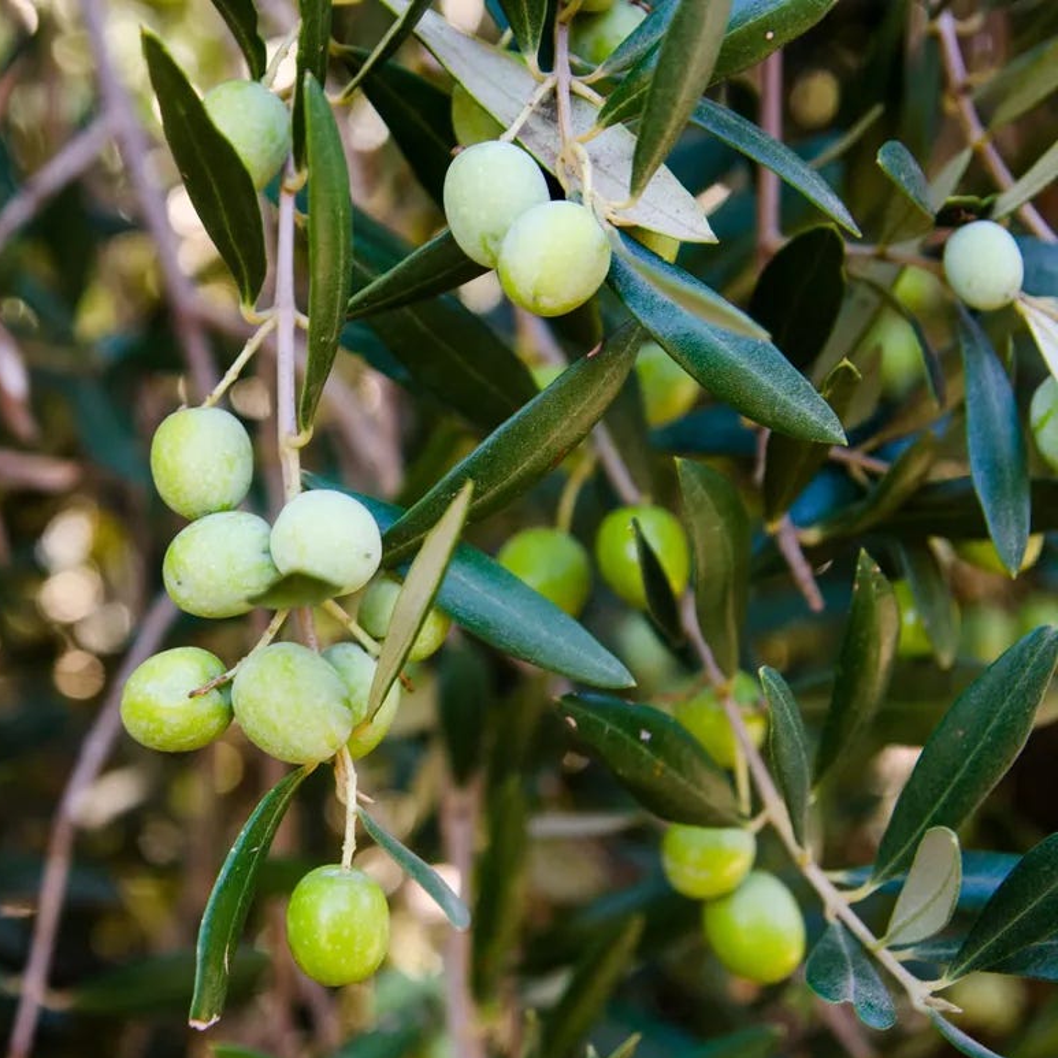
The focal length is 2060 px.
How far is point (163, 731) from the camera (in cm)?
32.3
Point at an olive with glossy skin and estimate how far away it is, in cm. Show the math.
Location: (489, 197)
Edges: (464, 253), (512, 143)
Size in the image = sqrt((512 - 464)^2 + (253 - 143)^2) = 120 px
True size: about 1.8 cm
Depth = focal length * true size / size in the image = 2060 * 1.8 / 120 = 30.9 cm
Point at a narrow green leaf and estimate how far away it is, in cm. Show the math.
Location: (326, 244)
Edges: (308, 426), (311, 74)
Size in the image = sqrt((311 - 308)^2 + (426 - 74)^2) = 352 px
True size: about 5.5 cm
Depth = focal length * true size / size in the image = 2060 * 5.5 / 352 = 32.2 cm
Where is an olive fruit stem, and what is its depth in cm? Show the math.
Location: (240, 362)
Edges: (207, 405), (274, 319)
Size in the image = sqrt((274 - 207)^2 + (405 - 319)^2) = 109 px
True size: about 1.7 cm
Depth = focal length * true size / size in the image = 2060 * 1.7 / 109 = 32.1 cm
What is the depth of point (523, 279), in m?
0.303
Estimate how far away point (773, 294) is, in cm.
39.4
